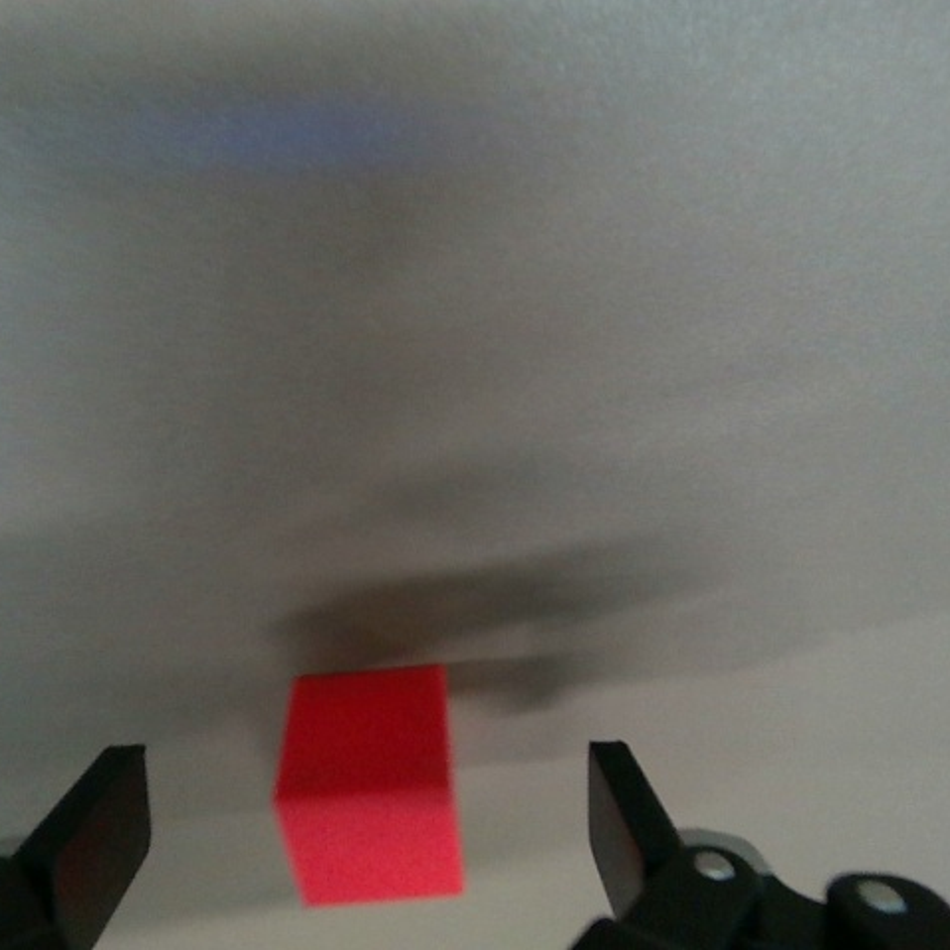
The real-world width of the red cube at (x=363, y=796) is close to 4 cm.
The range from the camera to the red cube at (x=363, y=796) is 15 cm.
